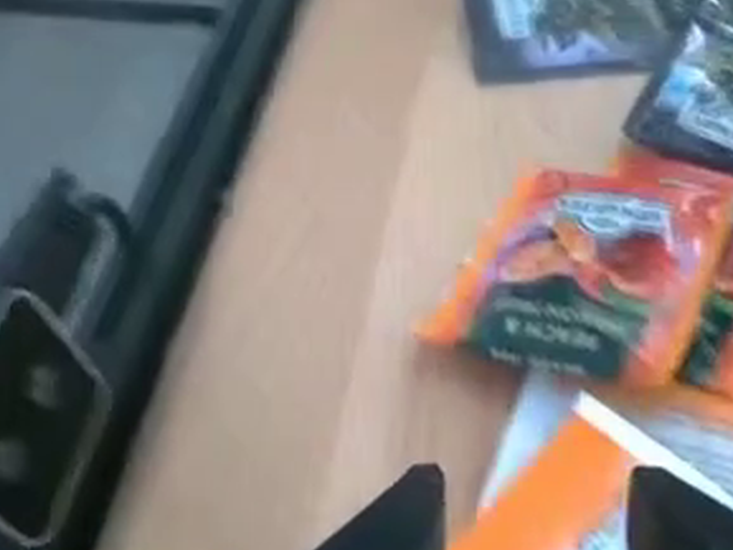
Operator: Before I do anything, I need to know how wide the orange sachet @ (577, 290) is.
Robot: Close to 0.061 m.
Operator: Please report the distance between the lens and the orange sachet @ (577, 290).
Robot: Its depth is about 0.210 m.
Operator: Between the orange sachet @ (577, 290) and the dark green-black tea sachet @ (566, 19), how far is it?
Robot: ~0.119 m
